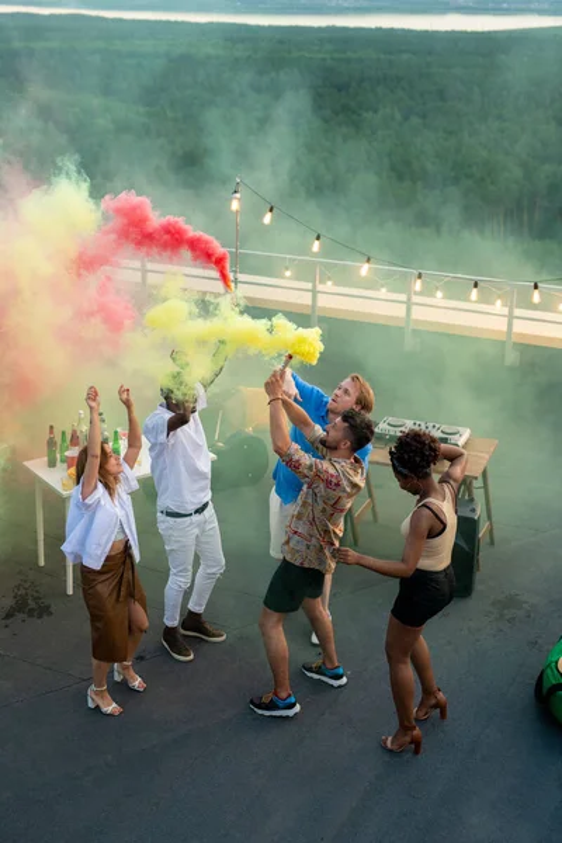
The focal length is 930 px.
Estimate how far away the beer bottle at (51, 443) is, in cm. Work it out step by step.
Endpoints: (51, 424), (51, 468)
Real span ~ 26.3 cm
Span in pixels = 468 - 424 = 44 px
Depth = focal length * real span / span in pixels = 930 * 26.3 / 44 = 555.9 cm
